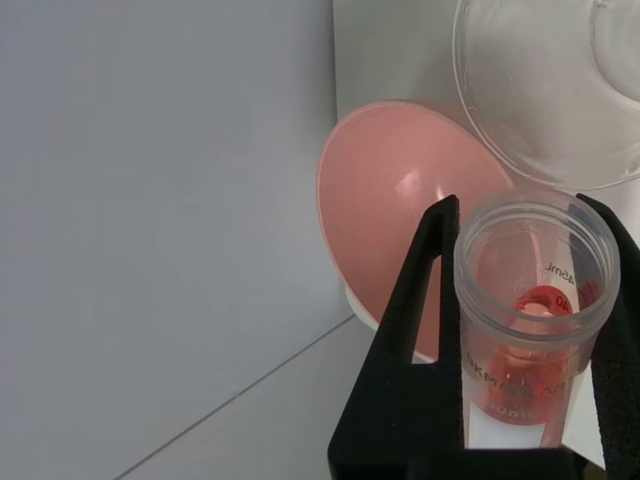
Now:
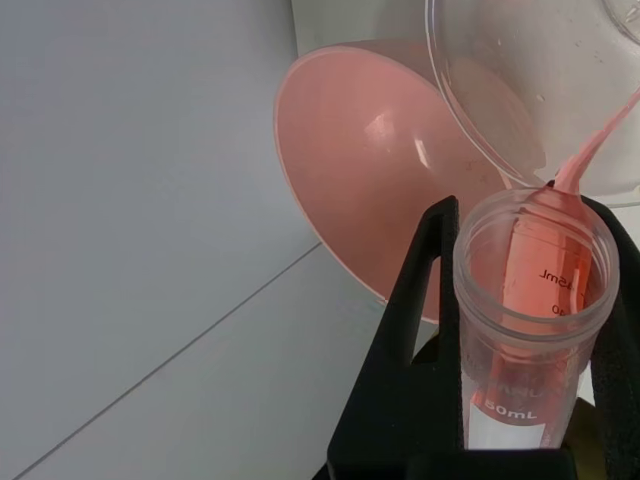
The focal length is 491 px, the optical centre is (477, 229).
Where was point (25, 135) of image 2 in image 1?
[113, 183]
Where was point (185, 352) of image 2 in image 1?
[210, 414]
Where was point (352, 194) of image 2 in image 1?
[382, 249]
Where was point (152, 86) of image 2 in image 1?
[218, 151]
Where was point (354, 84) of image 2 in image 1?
[389, 144]
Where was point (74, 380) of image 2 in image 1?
[106, 429]
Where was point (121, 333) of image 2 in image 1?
[156, 384]
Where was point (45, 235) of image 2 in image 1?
[110, 275]
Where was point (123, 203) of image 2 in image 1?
[178, 253]
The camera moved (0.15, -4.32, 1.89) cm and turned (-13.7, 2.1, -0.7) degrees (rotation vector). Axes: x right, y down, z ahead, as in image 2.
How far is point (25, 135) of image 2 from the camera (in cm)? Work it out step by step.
Match in image 1: (113, 183)
Lens distortion: small
Corrected for the turn = (113, 183) rotated by (13.7, -2.1, 0.7) degrees = (64, 51)
Disparity in y = 51 - 135 = -84 px
Pixels from centre = 51 - 229 = -178 px
Depth = (focal length * move down - pixels from centre * move ahead) / disparity = (491 * (-4.32) - (-178) * 1.89) / (-84) = (-2121.12 - (-336.42)) / (-84) = -1784.7 / (-84) = 21.2 cm
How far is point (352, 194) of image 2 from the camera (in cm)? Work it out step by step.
Match in image 1: (382, 249)
Lens distortion: small
Corrected for the turn = (382, 249) rotated by (13.7, -2.1, 0.7) degrees = (362, 129)
Disparity in y = 129 - 194 = -65 px
Pixels from centre = 129 - 229 = -100 px
Depth = (focal length * move down - pixels from centre * move ahead) / disparity = (491 * (-4.32) - (-100) * 1.89) / (-65) = (-2121.12 - (-189)) / (-65) = -1932.12 / (-65) = 29.7 cm
